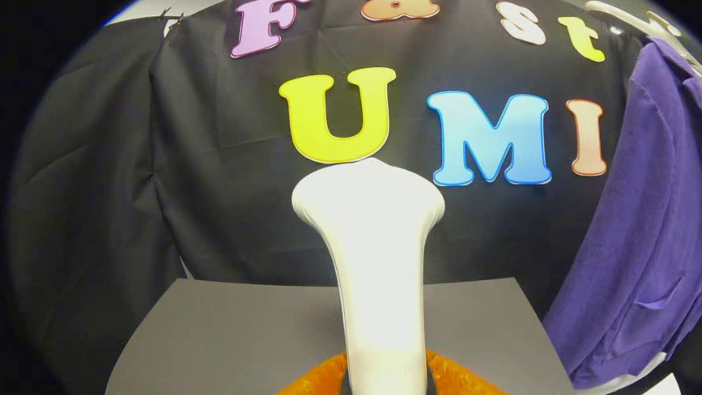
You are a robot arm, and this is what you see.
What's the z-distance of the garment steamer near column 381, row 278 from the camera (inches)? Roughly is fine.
4
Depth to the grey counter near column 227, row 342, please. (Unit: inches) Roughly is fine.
9
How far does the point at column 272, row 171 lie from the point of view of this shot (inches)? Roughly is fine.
28
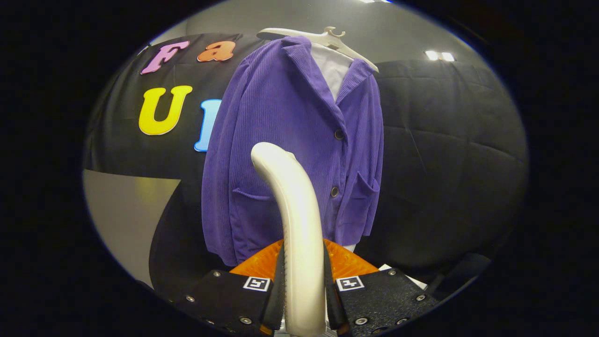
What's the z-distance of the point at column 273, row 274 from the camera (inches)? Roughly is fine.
3
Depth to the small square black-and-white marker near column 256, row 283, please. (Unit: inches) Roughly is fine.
2
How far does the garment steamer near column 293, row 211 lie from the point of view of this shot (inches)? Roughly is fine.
4
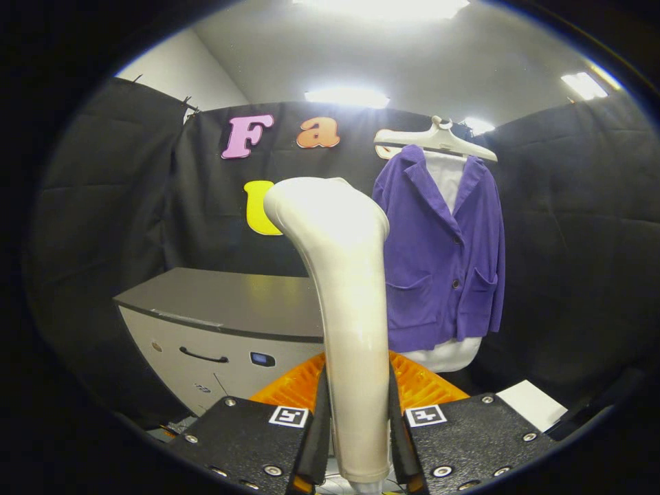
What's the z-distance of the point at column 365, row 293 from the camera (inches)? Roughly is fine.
4
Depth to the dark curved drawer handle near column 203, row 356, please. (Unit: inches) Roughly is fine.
12
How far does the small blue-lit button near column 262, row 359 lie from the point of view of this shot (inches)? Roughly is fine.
12
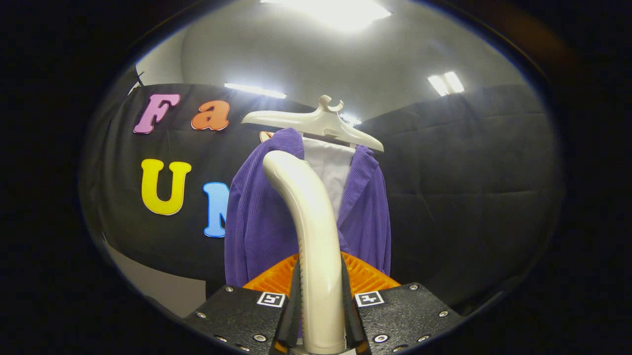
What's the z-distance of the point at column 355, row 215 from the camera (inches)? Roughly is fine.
12
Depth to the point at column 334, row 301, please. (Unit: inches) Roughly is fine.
3
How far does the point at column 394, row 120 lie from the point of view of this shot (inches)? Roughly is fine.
33
